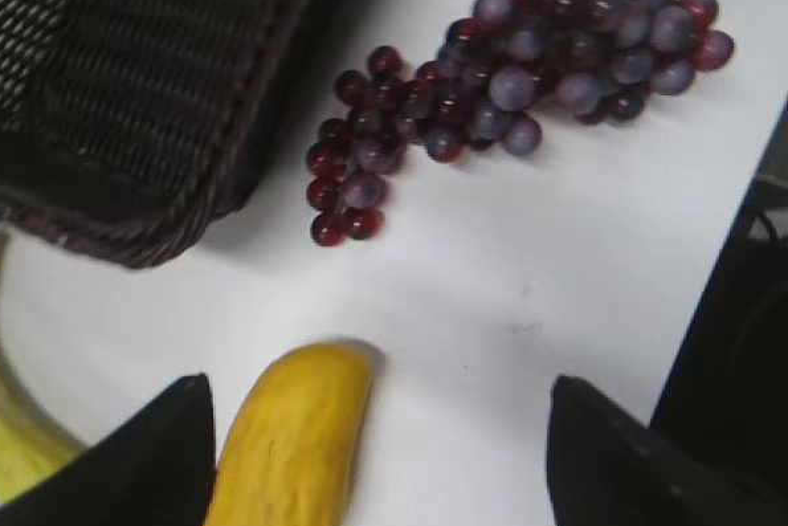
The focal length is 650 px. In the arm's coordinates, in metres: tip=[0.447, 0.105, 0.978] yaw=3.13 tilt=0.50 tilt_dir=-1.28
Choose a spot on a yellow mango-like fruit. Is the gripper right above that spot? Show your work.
Yellow mango-like fruit: at (288, 461)
Going straight down, the gripper lands at: (439, 363)
Offset right in the image ≈ -0.065 m
Offset up in the image ≈ -0.042 m
Image right, in the arm's axes = (cos(yaw), sin(yaw)) = (cos(3.13), sin(3.13)) = (-1.000, 0.012)
Image up, in the arm's axes = (-sin(yaw), cos(yaw)) = (-0.012, -1.000)
Move = offset right × image right + offset up × image up = -0.065 × (-1.000, 0.012) + (-0.042) × (-0.012, -1.000) = (0.066, 0.041) m
Target = tip + move = (0.447, 0.105) + (0.066, 0.041) = (0.513, 0.146) m
Distance to move = √(0.066² + 0.041²) = 0.078 m
Lined up (within 0.02 m)? 0.078 ≥ 0.02, so no
